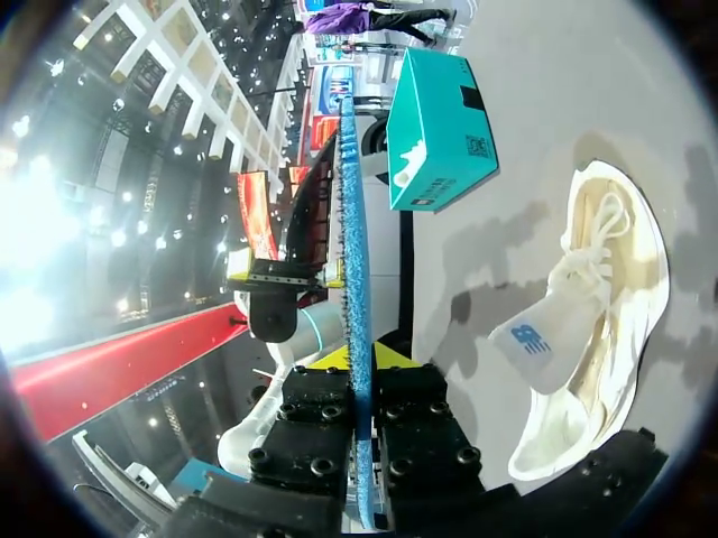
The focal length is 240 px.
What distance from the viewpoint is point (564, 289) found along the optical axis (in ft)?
0.404

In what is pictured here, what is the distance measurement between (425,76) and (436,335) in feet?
2.239

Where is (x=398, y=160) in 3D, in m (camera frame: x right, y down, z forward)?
(0.120, -0.314, 0.707)

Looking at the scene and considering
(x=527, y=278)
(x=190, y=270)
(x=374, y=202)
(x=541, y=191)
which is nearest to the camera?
(x=541, y=191)

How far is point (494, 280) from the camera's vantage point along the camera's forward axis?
383 millimetres

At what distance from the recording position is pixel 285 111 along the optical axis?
646.2 centimetres

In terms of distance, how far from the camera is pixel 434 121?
34.2 centimetres

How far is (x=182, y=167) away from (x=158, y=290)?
9.466 feet

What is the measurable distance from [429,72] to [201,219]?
6249 millimetres

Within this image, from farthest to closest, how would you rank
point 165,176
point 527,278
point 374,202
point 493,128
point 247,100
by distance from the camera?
point 247,100
point 165,176
point 374,202
point 493,128
point 527,278

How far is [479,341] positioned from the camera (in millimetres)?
421

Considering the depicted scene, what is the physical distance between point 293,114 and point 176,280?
19.679 feet

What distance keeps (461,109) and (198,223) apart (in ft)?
20.481

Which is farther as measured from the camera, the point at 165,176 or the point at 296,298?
the point at 165,176

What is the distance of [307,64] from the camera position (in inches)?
238.53

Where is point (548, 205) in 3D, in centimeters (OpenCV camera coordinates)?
(24.7, -7.0, 23.7)

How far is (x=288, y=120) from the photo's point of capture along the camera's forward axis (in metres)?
6.474

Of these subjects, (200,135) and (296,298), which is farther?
(200,135)

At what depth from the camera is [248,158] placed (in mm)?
6312

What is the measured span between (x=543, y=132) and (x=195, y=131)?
6593mm

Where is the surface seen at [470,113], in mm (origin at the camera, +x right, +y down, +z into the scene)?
(202, -268, 345)

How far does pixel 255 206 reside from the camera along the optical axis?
19.872 feet

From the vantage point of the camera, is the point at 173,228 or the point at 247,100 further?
the point at 247,100
